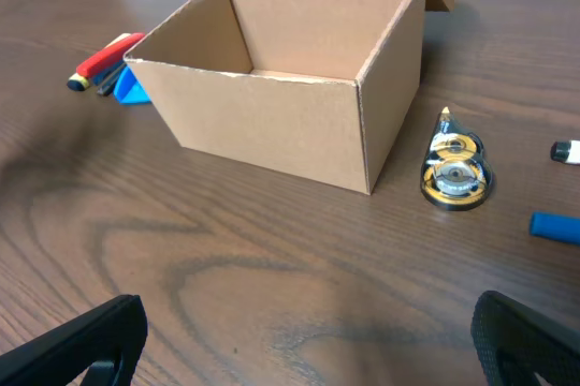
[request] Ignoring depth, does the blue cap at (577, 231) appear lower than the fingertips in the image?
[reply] no
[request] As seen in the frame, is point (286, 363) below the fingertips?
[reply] yes
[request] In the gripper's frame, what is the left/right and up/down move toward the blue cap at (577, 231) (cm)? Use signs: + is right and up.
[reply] [15.8, -3.3]
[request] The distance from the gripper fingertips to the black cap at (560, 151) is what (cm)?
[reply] 23.5
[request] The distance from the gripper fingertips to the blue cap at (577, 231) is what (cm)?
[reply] 19.1
